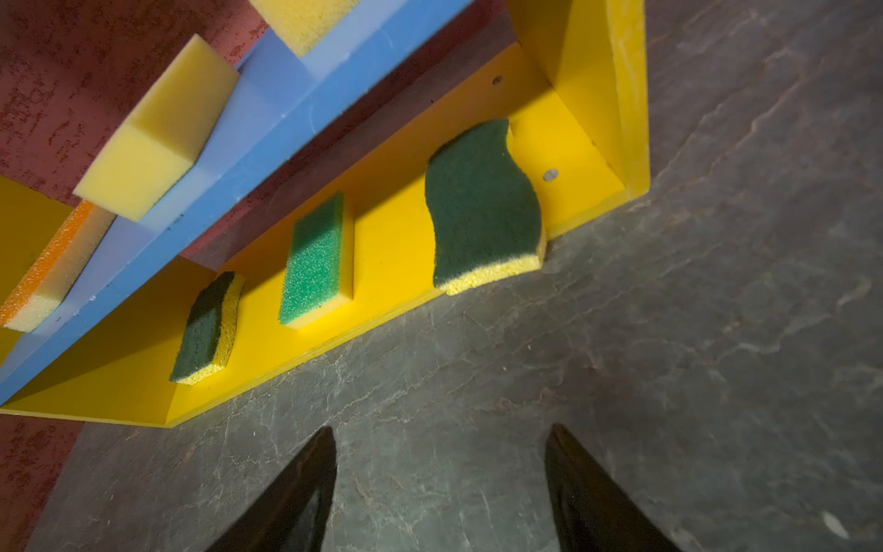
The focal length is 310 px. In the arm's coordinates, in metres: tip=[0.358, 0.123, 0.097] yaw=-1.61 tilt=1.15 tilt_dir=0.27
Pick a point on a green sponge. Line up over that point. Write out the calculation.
Green sponge: pixel (483, 202)
Spot straight below the gripper: (528, 460)
Offset right in the picture ~ 0.006 m (as if seen from straight overhead; perspective puts the point's pixel left of the landing spot)
Offset up in the picture ~ 0.132 m
Picture right, in the arm's axes = (cos(yaw), sin(yaw)) = (cos(-1.61), sin(-1.61)) = (-0.039, -0.999)
Picture up, in the arm's axes = (-sin(yaw), cos(yaw)) = (0.999, -0.039)
Move = offset right * picture right + offset up * picture up = 0.006 * (-0.039, -0.999) + 0.132 * (0.999, -0.039) = (0.132, -0.011) m
Goal = tip + move = (0.358, 0.123) + (0.132, -0.011) = (0.490, 0.112) m
Length of the move = sqrt(0.132**2 + (-0.011)**2) = 0.132 m
Lined up before moving (within 0.02 m)? 0.132 >= 0.02, so no
